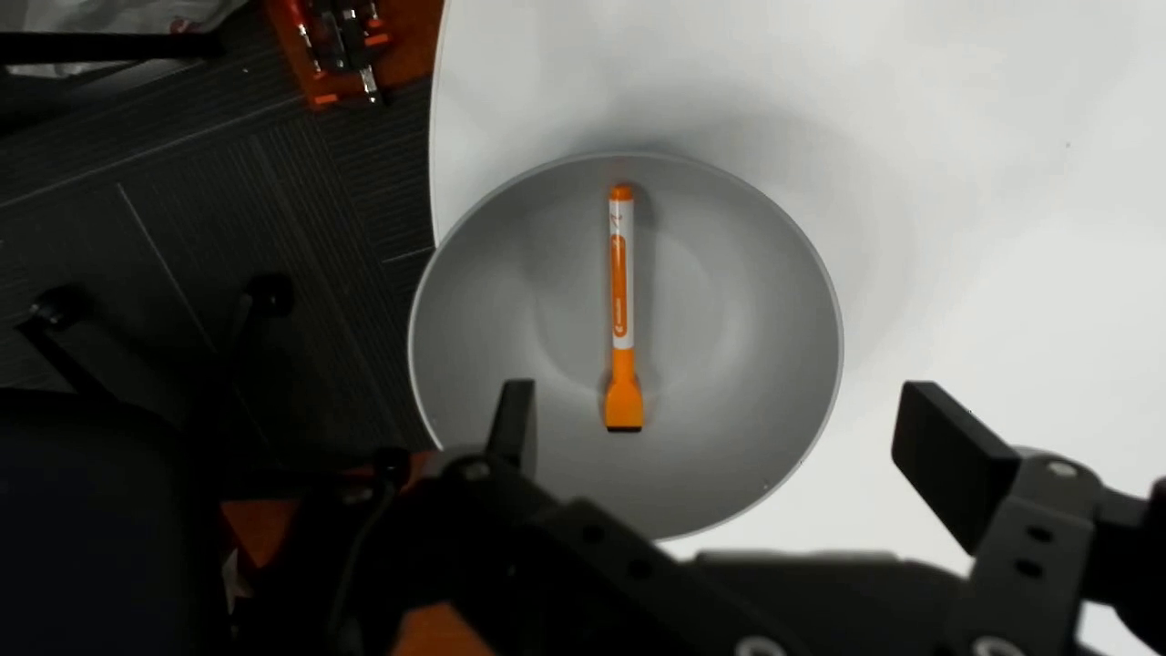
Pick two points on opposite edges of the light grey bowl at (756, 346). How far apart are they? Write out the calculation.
Physical size ≈ 16.7 cm
Opposite edges: (438, 247), (828, 415)
Apparent size = √((828 - 438)² + (415 - 247)²) = 425 px
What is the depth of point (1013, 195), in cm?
29.5
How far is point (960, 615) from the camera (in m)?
0.074
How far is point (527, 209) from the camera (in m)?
0.268
